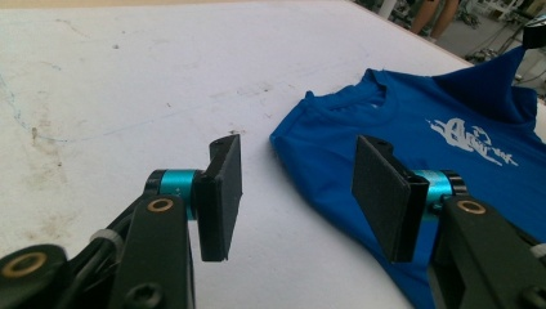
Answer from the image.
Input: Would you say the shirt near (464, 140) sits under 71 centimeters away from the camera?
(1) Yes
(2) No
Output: (1) Yes
